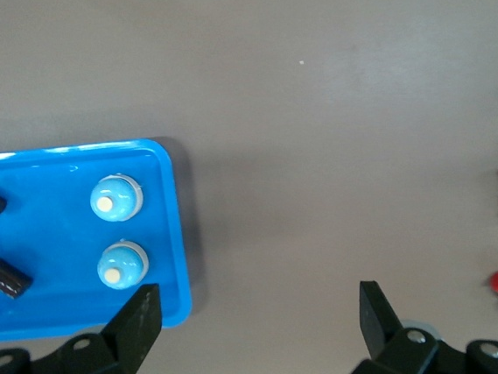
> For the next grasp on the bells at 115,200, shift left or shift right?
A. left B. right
A.
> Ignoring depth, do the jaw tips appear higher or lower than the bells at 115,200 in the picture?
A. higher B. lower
B.
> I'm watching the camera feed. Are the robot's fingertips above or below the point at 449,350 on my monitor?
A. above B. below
A.
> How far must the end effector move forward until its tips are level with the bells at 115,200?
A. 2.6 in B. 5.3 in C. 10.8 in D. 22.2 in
C.
